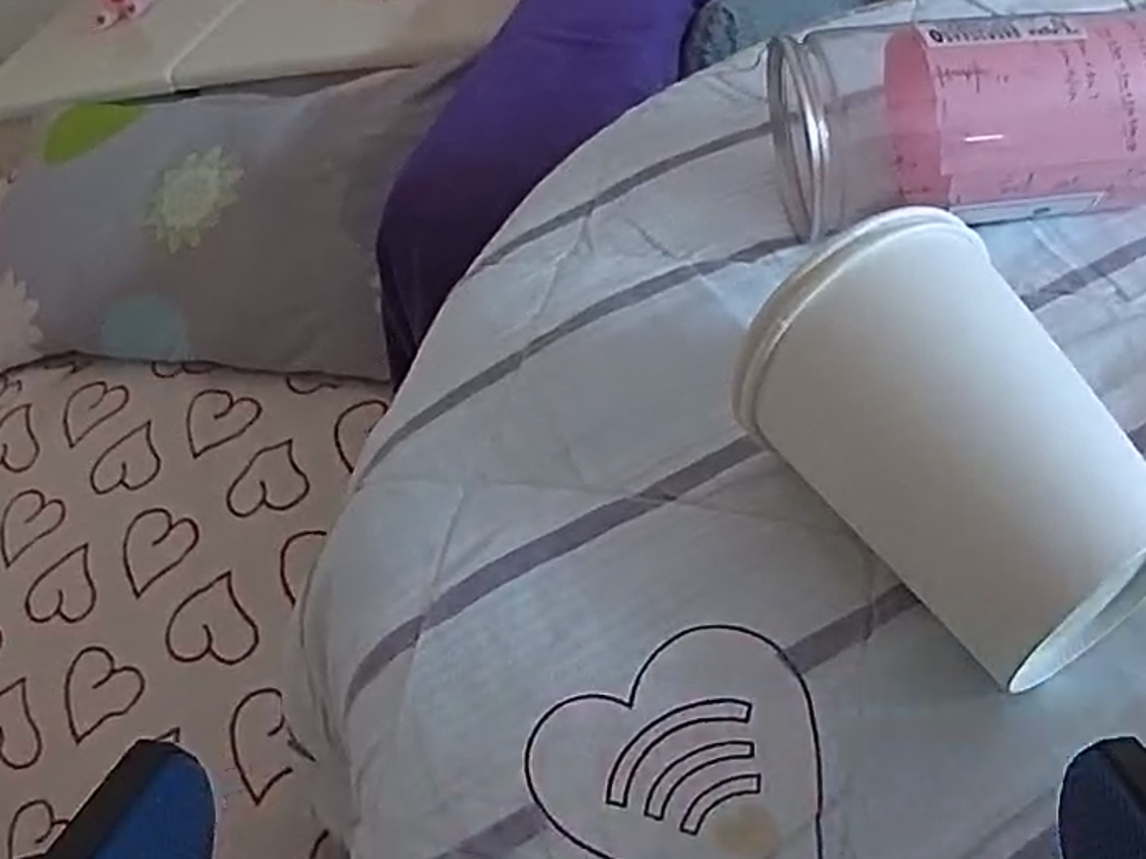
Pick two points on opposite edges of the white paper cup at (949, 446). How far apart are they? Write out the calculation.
Real size ~ 6.1 cm
Edge pixels: (857, 537), (1056, 342)
Size in pixels = sqrt((1056 - 857)**2 + (537 - 342)**2) = 279 px
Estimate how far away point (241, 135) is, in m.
1.01
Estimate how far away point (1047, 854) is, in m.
0.19
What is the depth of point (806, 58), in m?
0.29
